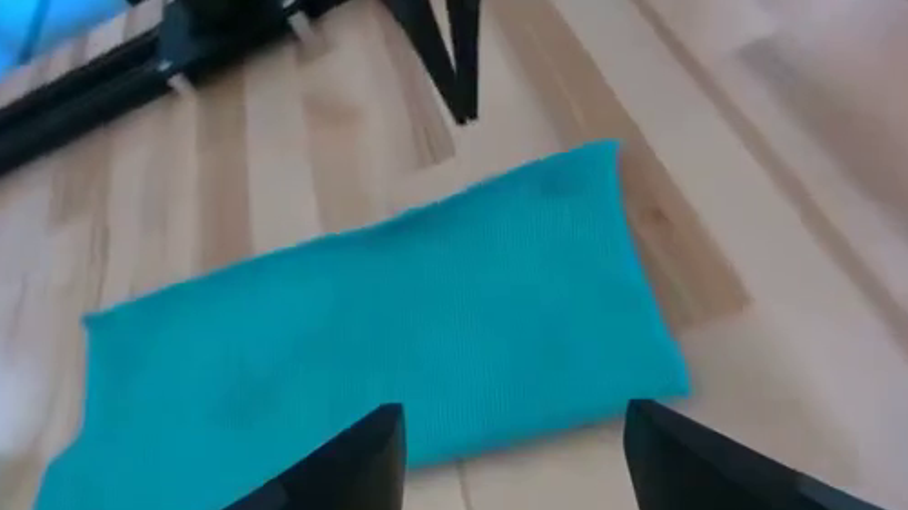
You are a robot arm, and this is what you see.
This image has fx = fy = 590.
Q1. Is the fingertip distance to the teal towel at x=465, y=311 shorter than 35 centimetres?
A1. Yes

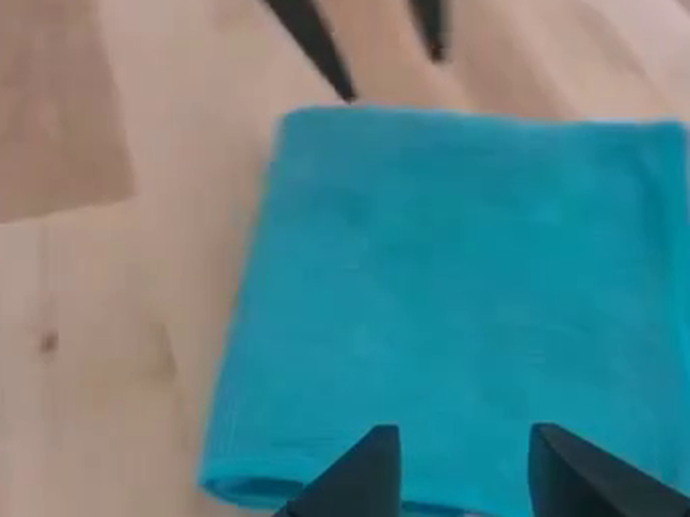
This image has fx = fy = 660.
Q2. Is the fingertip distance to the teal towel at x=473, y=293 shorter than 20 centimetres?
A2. Yes

